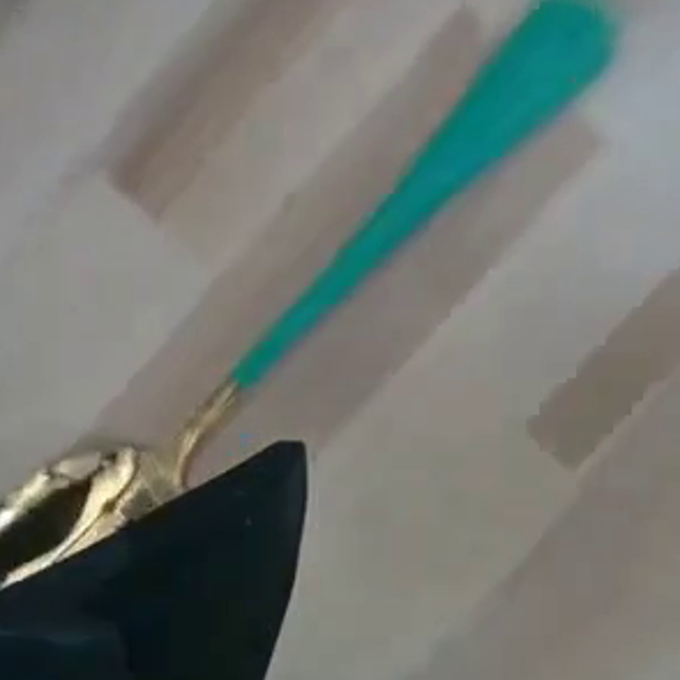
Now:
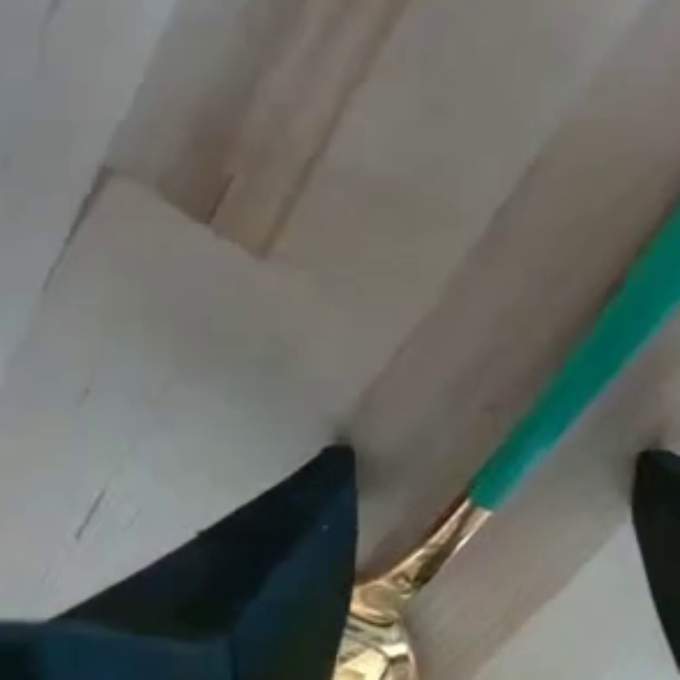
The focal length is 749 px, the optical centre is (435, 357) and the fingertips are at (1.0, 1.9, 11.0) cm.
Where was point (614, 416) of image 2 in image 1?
[328, 342]
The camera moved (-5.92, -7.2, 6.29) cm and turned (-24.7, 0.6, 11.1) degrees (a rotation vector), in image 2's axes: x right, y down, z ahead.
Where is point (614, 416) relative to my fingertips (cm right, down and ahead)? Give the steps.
Same point in image 1: (328, 342)
Lens distortion: small
With the camera's turn undone = (328, 342) rotated by (24.7, -0.6, -11.1) degrees = (274, 22)
Shift in y = 22 − 416 = -394 px
Pixels from centre = 22 − 357 = -335 px
Depth = (focal length × move down − pixels from centre × move ahead) / shift = (749 × (-7.2) − (-335) × 6.29) / (-394) = (-5392.8 − (-2107.15)) / (-394) = -3285.65 / (-394) = 8.3 cm
Right of the camera = (x − centre x) × depth / focal length = (614 − 435) × 8.3 / 749 = 2.0 cm
Down from the camera = (y − centre y) × depth / focal length = (416 − 357) × 8.3 / 749 = 0.7 cm
From the fingertips = (right, down, depth) − fingertips = (2.0, 0.7, 8.3) − (1.0, 1.9, 11.0) = (1.0, -1.2, -2.7) cm
Between the fingers? no
